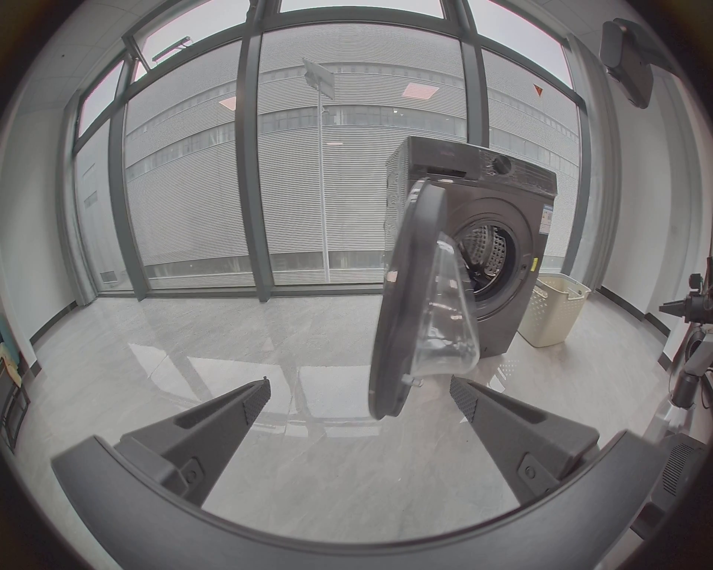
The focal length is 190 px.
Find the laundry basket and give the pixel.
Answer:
(552, 307)

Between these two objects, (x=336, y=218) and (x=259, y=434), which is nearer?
(x=259, y=434)

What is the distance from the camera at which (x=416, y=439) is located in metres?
0.49

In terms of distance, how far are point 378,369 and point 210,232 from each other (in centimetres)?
157.6

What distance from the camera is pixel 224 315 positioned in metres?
1.12

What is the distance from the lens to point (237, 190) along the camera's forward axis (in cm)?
108.8

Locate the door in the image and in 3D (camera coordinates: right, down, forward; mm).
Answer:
[405,298], at (51, 14, 196)

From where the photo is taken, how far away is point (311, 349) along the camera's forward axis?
0.89 metres

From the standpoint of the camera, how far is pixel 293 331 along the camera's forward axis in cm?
100.7

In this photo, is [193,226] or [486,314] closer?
[486,314]

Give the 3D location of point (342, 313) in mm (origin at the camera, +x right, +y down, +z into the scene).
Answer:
(-82, 174, 1176)

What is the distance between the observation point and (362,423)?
0.56m

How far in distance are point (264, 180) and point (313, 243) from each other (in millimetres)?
547

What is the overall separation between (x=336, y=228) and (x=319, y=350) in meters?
0.79

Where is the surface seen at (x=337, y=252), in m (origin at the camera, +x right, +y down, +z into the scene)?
(-0.132, -0.222, 1.332)

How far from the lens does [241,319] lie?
109.8 centimetres

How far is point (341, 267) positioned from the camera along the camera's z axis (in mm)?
1382

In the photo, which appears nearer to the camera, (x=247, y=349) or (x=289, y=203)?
(x=247, y=349)

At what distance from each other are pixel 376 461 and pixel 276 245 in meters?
1.32

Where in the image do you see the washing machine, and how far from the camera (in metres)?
[512, 193], 0.463 metres
